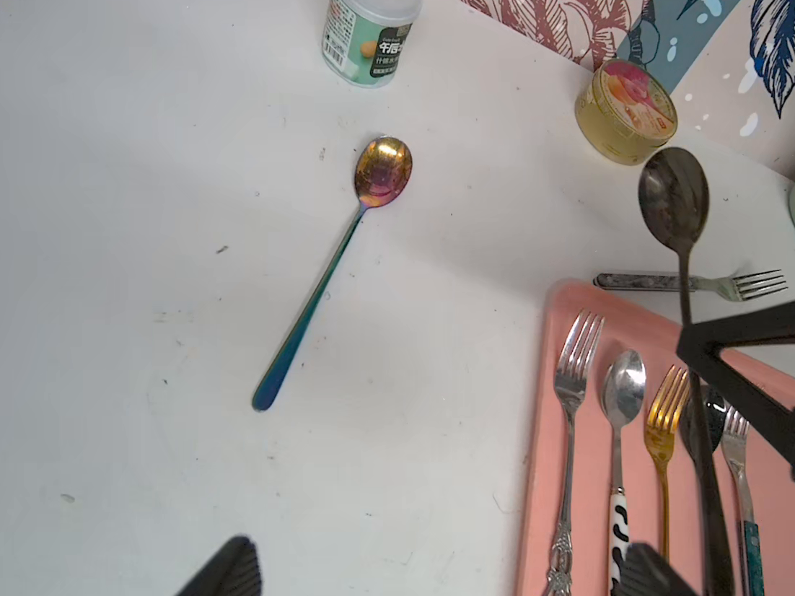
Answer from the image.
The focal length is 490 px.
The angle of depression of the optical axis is 60 degrees.
